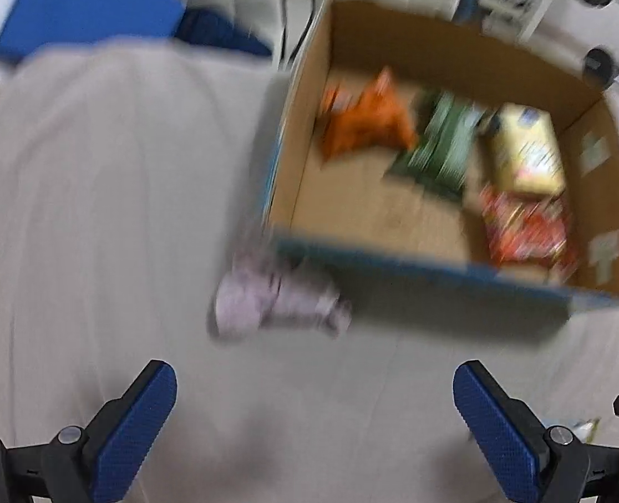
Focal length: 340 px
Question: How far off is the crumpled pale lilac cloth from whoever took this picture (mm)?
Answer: 280

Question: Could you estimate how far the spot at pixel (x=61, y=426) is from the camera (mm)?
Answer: 266

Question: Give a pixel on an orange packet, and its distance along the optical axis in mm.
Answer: (x=366, y=120), 294 millimeters

